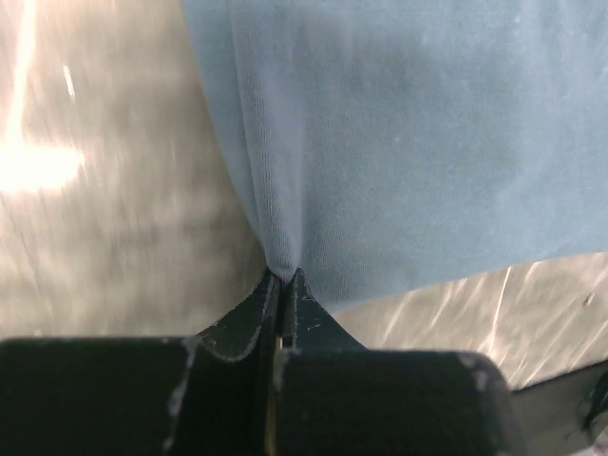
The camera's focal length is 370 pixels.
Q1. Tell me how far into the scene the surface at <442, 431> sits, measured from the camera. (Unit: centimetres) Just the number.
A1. 2.9

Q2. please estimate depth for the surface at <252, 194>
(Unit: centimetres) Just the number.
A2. 13.7

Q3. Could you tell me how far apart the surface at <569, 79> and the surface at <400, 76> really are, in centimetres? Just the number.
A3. 8.8

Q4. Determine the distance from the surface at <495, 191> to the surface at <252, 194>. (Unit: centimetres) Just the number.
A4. 11.9

